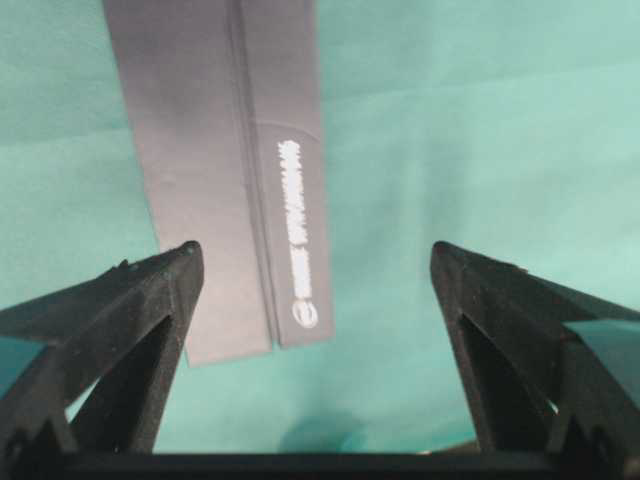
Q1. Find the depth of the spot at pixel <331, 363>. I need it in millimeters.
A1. 362 mm.

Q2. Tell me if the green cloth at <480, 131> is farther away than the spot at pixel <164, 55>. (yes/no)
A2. Yes.

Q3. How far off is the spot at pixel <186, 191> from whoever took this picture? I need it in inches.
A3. 7.5 in.

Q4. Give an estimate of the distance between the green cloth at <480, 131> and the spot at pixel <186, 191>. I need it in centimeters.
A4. 16.6 cm.

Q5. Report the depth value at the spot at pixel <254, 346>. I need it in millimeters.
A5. 226 mm.

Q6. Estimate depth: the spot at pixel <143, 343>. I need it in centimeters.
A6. 14.1 cm.

